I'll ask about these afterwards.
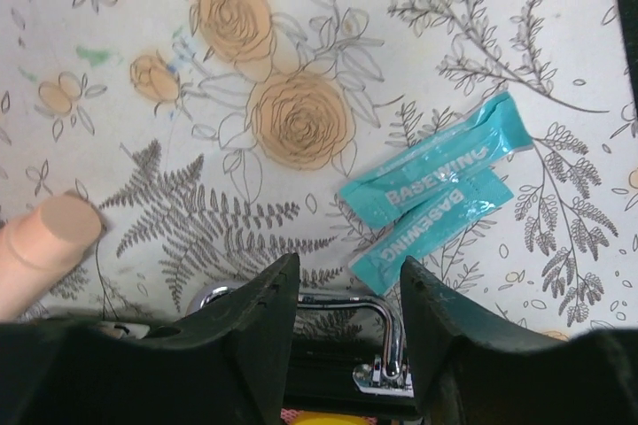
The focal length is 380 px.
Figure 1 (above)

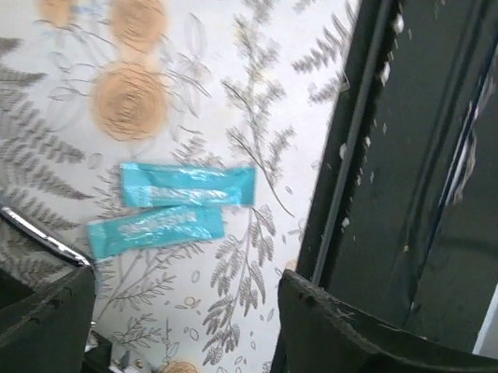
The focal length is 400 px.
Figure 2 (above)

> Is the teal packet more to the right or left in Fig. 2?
left
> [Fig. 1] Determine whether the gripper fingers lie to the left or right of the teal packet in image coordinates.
left
